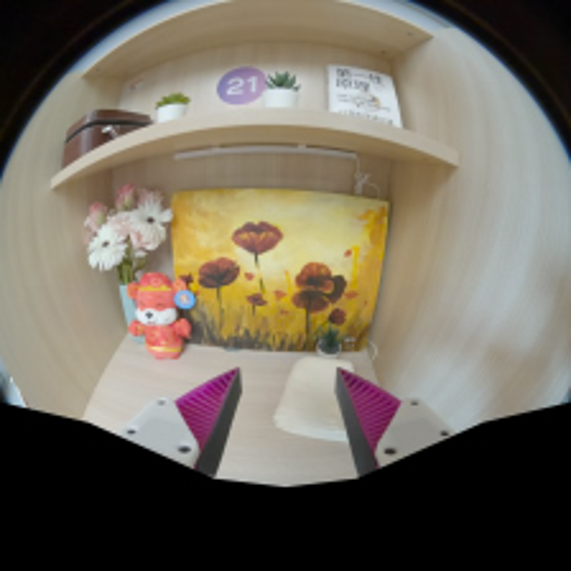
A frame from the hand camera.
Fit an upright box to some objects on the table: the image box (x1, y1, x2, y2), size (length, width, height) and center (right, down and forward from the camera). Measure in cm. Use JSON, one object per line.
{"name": "cream plastic object", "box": [273, 357, 354, 441], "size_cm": [18.0, 14.0, 5.1], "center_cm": [6.6, 23.5, 42.1]}

